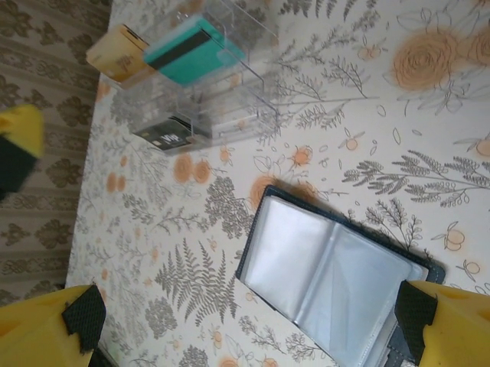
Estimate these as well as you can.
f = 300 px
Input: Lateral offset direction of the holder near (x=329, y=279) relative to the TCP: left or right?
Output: right
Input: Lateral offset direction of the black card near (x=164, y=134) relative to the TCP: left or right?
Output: left
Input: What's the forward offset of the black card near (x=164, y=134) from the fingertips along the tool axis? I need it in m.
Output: 0.290
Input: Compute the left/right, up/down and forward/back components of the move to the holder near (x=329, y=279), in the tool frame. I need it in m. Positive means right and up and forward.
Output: [0.066, -0.099, 0.113]
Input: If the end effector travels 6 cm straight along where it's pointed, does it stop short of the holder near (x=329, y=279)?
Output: yes
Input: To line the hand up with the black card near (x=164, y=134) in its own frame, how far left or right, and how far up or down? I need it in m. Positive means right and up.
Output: [-0.100, -0.029]
